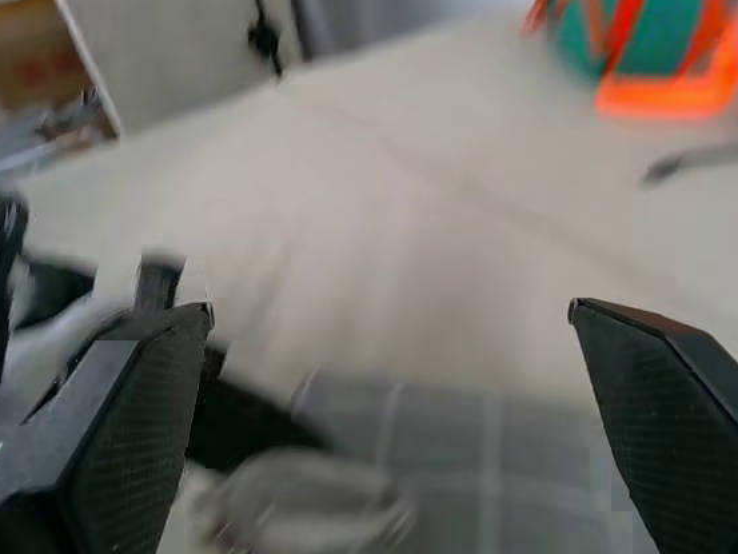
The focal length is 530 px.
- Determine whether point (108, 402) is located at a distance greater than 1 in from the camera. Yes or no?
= yes
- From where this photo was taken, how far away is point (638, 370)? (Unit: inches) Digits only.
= 3.2
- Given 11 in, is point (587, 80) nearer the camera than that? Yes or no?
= no
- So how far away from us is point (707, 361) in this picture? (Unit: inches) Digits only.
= 2.7
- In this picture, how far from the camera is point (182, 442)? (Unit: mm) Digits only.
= 88
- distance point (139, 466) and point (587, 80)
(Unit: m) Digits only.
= 0.642
